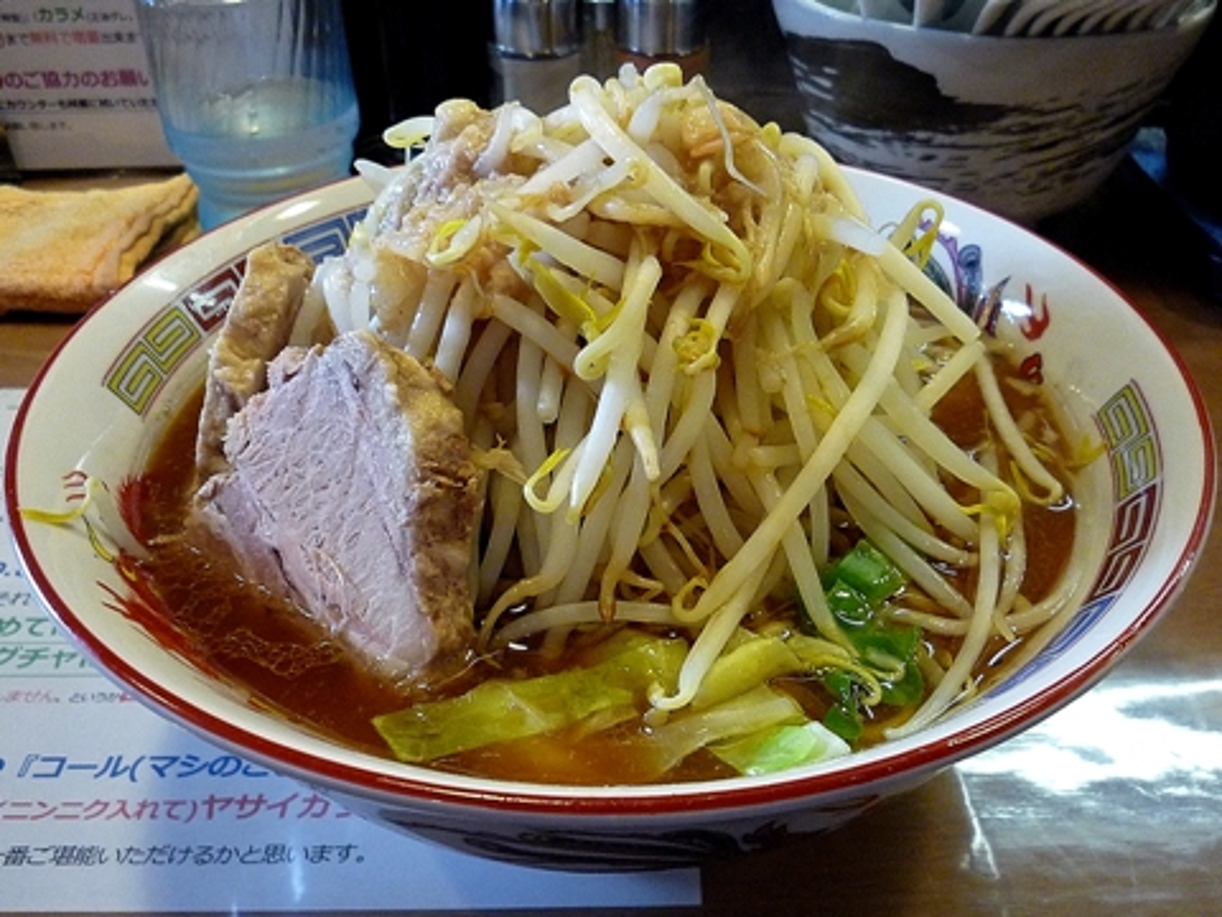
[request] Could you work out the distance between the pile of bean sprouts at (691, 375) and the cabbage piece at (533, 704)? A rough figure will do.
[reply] About 61 mm.
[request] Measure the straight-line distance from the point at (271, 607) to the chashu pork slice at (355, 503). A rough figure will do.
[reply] It comes to 32 mm.
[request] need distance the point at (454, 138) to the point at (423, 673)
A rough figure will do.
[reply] It comes to 98 mm.
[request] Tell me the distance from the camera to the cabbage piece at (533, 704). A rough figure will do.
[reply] It's about 264 mm away.
